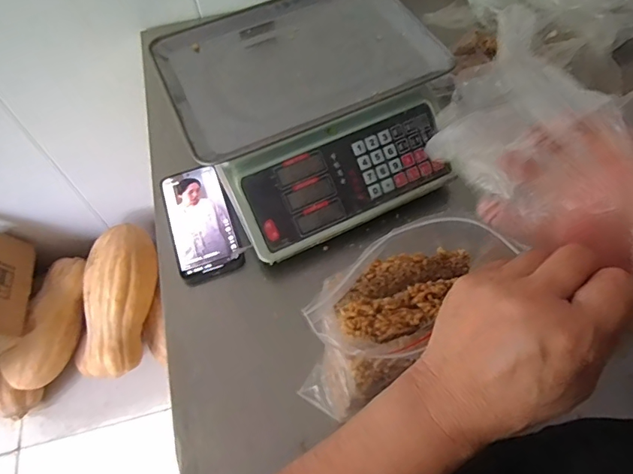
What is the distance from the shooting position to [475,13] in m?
0.653

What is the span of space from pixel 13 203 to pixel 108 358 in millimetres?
431

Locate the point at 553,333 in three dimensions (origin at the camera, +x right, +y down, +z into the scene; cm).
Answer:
(10.1, 4.1, 19.9)

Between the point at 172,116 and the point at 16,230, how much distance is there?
84.4cm

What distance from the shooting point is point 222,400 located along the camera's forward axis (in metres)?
0.489

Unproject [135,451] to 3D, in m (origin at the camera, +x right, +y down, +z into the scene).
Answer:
(-0.468, 0.551, 1.215)

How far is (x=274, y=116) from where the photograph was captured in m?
0.524

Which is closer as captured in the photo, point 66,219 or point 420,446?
point 420,446

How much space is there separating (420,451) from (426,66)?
469 millimetres

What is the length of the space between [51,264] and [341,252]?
94.1 cm

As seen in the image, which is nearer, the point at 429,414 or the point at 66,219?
the point at 429,414

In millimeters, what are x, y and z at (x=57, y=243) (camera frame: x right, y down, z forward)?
(-672, 14, 1195)

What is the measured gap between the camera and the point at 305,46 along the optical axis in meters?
0.584

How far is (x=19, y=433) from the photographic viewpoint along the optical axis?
120.5 centimetres

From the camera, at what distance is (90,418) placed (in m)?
1.226

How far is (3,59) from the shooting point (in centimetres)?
78.9

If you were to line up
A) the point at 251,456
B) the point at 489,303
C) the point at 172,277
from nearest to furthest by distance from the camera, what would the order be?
the point at 489,303 → the point at 251,456 → the point at 172,277

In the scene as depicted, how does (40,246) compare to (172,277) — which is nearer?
(172,277)

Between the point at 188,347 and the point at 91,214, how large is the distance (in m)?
0.818

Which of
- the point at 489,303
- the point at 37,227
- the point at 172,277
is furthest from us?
the point at 37,227

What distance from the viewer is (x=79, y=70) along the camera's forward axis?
84.0cm

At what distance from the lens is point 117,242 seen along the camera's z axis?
3.661ft

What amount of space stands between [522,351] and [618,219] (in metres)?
0.075
